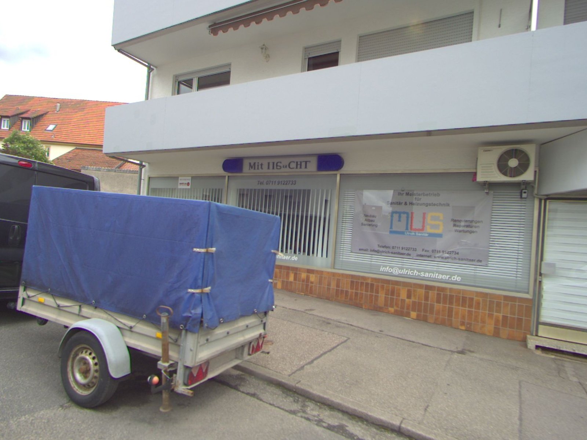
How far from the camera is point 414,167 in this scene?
6.76m

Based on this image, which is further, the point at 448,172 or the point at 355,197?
the point at 355,197

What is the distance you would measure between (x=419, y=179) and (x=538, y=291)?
2539 mm

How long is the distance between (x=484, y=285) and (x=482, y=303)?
30cm

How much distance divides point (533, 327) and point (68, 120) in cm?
4915

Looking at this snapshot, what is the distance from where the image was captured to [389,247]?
6.86 metres

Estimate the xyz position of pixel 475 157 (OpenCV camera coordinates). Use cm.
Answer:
(311, -103, 627)

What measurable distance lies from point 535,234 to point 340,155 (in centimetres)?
368

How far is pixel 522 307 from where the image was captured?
5735 millimetres

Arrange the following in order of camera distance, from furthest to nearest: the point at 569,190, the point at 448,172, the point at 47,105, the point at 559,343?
the point at 47,105 → the point at 448,172 → the point at 559,343 → the point at 569,190

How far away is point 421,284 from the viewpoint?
257 inches

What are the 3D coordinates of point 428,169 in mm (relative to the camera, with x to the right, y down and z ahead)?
(2449, -885, 6611)

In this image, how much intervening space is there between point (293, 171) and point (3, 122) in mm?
47274

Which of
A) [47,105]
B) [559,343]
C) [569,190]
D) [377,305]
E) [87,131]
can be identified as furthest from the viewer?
[47,105]

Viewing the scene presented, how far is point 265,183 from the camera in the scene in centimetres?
839

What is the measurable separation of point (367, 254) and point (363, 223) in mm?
581

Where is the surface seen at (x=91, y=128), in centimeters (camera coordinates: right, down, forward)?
(-2325, -1015, 4164)

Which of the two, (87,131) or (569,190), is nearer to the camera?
(569,190)

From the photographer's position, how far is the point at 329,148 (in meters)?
7.04

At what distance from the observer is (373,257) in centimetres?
706

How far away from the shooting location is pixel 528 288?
5.75 metres

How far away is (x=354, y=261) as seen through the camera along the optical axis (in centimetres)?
722

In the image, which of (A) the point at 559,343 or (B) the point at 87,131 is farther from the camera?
(B) the point at 87,131
